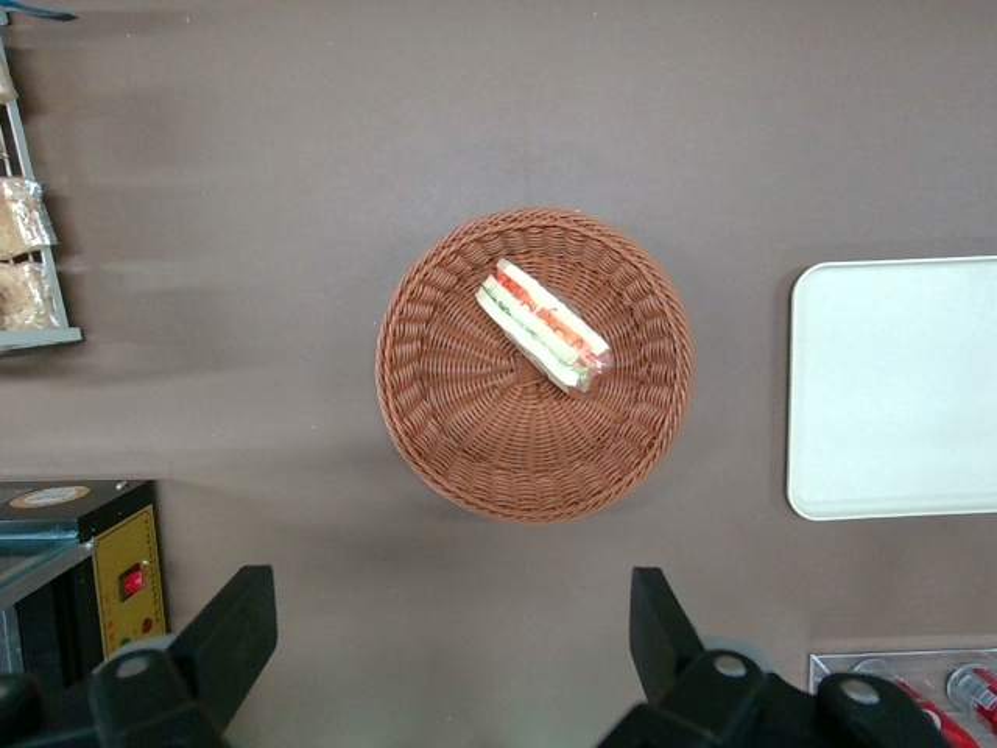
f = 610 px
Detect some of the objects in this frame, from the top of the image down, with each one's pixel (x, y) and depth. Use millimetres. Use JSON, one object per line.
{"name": "packaged bread", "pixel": [25, 296], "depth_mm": 564}
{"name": "wrapped sandwich", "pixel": [538, 321], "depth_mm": 516}
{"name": "white tray", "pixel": [893, 402], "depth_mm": 620}
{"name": "brown wicker basket", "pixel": [465, 410], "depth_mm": 609}
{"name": "black yellow toaster machine", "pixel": [81, 580], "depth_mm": 514}
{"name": "clear plastic tray", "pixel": [927, 672], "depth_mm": 657}

